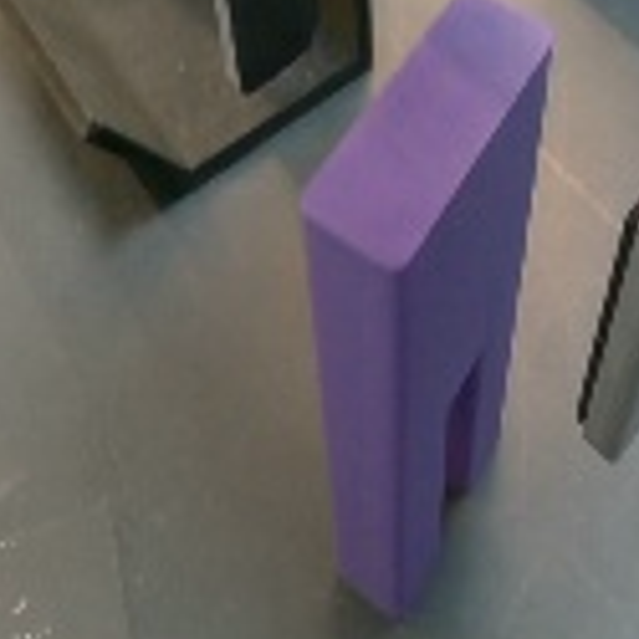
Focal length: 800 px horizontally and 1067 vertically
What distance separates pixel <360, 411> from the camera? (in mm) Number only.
148
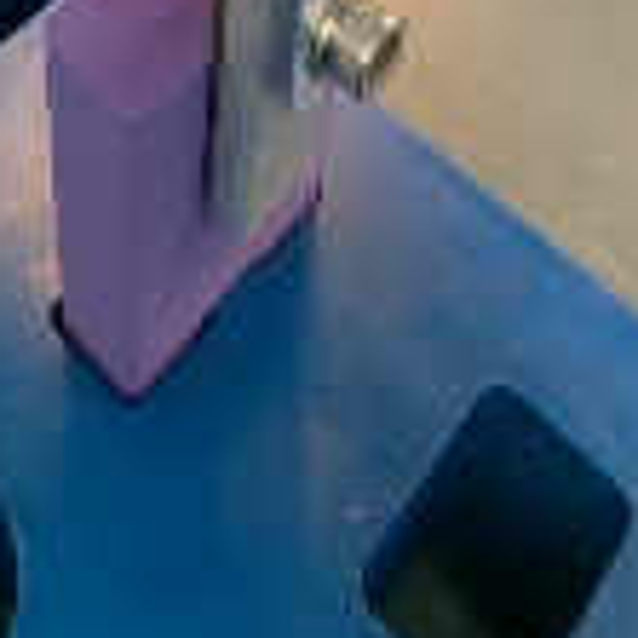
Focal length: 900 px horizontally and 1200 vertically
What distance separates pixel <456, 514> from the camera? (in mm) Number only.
193
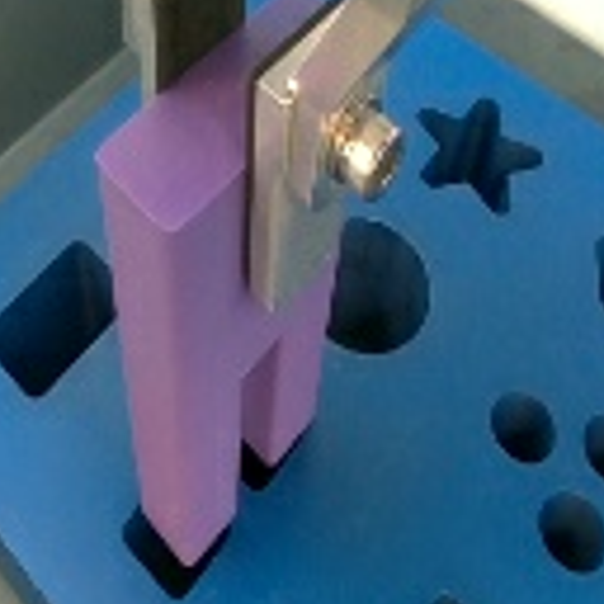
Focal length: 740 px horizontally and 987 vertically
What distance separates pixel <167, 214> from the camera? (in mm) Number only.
122
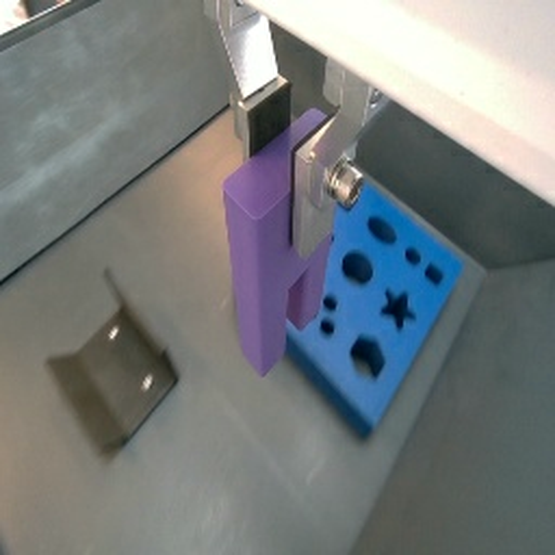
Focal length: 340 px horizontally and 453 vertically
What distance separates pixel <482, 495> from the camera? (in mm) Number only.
316
